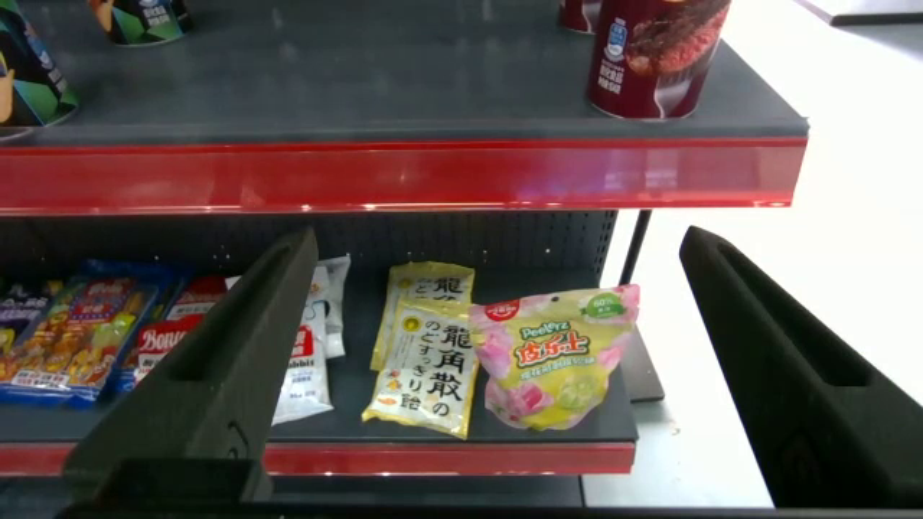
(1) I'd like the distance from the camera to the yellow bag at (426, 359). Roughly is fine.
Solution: Depth: 64 cm.
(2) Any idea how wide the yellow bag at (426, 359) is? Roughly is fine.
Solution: Just about 12 cm.
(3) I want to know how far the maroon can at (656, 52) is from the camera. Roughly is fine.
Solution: 25 cm from the camera.
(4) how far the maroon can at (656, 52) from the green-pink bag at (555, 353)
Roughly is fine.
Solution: The distance is about 35 cm.
